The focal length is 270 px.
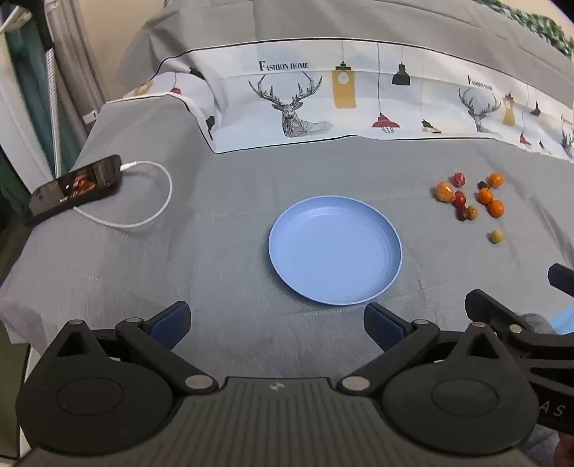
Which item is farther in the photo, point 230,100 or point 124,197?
point 230,100

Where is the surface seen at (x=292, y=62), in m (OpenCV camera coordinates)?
(0.033, -0.451, 0.573)

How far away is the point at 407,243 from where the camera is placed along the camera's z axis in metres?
0.40

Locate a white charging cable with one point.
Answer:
(169,195)

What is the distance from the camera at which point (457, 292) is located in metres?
0.34

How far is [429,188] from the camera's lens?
480 mm

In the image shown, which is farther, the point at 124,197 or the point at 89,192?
the point at 124,197

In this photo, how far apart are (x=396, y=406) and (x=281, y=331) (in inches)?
11.63

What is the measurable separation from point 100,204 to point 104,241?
55mm

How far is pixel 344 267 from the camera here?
380mm

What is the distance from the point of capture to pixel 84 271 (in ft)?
0.75

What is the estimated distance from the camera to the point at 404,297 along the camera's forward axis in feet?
1.13

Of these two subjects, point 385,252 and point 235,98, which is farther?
point 235,98

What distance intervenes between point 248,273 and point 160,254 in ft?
0.42

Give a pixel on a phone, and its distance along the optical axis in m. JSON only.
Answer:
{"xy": [76, 186], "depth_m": 0.273}

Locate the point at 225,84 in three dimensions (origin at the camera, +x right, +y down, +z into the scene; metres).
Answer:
(-0.134, -0.380, 0.569)

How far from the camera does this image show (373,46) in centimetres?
52.9

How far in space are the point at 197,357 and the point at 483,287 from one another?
44.3cm

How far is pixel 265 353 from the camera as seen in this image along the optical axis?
0.32 metres

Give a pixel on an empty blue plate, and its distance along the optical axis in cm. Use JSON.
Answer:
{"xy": [335, 266], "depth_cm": 38.3}
